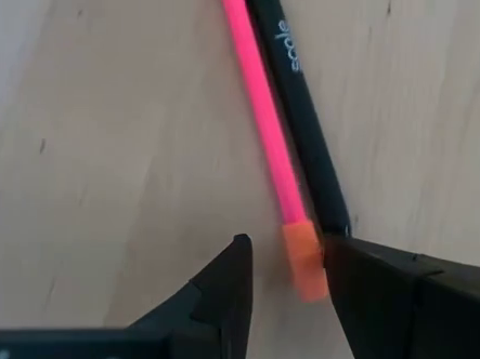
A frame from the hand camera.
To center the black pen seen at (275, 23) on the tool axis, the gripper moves six millimetres left and sixty-eight millimetres up.
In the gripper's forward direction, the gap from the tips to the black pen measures forty millimetres.
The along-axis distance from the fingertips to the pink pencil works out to six millimetres.
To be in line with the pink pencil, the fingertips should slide three millimetres right.
